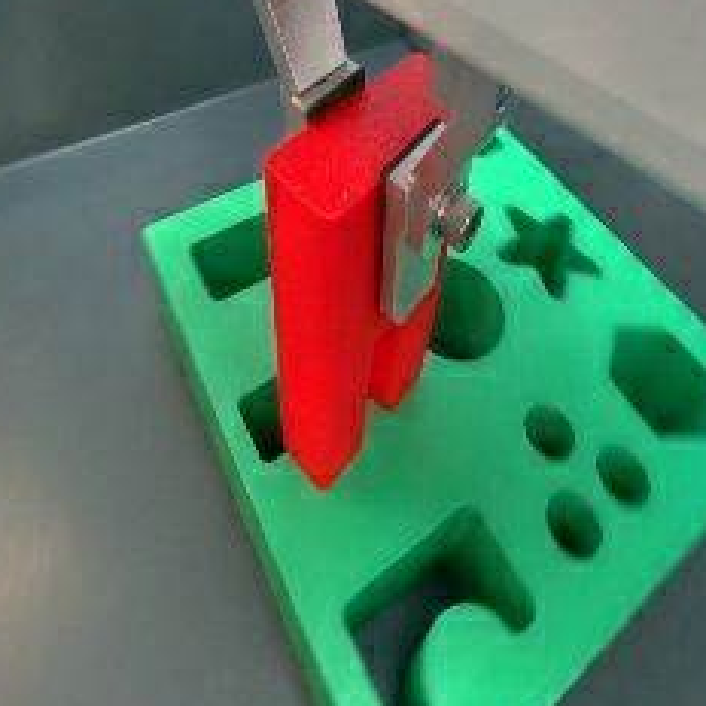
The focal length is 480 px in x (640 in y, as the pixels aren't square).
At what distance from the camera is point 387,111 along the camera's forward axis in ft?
0.429

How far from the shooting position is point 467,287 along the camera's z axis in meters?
0.260

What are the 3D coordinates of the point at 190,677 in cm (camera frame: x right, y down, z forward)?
(-6.7, 10.1, 19.3)

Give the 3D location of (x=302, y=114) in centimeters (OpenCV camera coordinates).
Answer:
(-1.3, -4.8, 12.5)

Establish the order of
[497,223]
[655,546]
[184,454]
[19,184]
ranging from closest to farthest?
[655,546] < [184,454] < [497,223] < [19,184]

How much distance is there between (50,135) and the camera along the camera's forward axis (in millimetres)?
335

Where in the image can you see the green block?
(619, 567)

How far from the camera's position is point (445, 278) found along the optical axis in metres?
0.264

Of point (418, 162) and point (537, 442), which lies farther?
point (537, 442)

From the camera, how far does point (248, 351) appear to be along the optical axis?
0.695 ft

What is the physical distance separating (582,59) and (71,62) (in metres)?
0.362

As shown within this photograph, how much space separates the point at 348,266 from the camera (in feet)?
0.416

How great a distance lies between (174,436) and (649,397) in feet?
0.837

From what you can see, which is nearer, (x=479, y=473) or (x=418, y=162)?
(x=418, y=162)

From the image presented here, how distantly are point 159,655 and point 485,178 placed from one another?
255mm

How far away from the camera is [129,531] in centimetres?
21.9

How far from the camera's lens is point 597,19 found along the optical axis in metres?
0.064

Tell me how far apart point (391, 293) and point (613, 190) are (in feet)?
0.948
